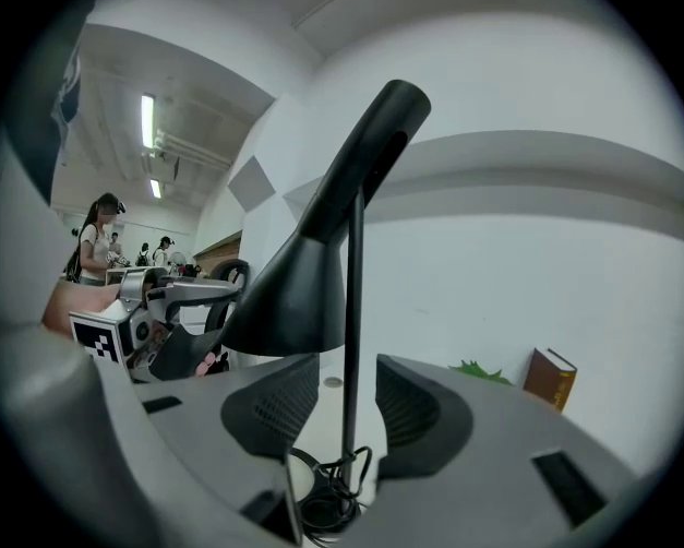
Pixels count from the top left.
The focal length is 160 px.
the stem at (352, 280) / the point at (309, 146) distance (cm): 76.8
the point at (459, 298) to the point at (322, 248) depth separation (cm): 25.2
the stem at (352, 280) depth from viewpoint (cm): 11.4
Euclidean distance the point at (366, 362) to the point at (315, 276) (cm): 50.0
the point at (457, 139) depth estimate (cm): 28.4
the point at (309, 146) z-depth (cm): 61.2
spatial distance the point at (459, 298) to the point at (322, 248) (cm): 42.3
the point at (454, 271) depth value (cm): 39.7
